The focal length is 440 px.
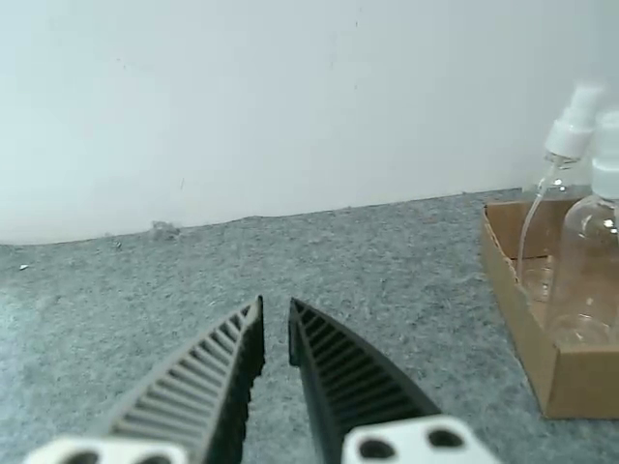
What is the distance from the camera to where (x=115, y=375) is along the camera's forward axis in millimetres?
315

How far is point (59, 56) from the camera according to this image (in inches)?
16.59

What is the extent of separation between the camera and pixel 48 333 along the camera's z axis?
37.0cm

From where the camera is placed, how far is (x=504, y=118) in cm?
43.9

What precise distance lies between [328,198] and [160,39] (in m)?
0.229

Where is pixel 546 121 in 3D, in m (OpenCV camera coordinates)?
(0.240, -0.113, 0.440)

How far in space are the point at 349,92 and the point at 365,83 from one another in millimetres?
17

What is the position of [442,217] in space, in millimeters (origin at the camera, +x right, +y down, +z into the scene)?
(137, -17, 445)

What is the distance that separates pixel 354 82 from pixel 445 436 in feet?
1.311

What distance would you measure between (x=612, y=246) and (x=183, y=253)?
1.204 feet

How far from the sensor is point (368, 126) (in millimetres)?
447

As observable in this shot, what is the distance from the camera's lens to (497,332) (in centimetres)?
29.9

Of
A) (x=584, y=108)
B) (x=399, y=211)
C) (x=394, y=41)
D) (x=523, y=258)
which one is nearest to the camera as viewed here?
(x=584, y=108)

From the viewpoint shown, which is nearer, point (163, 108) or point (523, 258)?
point (523, 258)

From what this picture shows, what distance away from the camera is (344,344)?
3.84 inches

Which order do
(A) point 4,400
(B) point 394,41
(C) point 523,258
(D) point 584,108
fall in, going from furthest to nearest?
(B) point 394,41, (C) point 523,258, (A) point 4,400, (D) point 584,108

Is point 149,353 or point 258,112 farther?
point 258,112

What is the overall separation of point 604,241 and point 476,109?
23.9cm

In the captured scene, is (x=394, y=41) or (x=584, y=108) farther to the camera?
(x=394, y=41)

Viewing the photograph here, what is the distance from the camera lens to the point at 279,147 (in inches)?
18.13

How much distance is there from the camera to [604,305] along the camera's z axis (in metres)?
0.273

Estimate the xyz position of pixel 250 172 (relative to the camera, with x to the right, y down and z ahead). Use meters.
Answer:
(-0.063, -0.067, 0.475)

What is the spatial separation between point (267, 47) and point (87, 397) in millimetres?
330
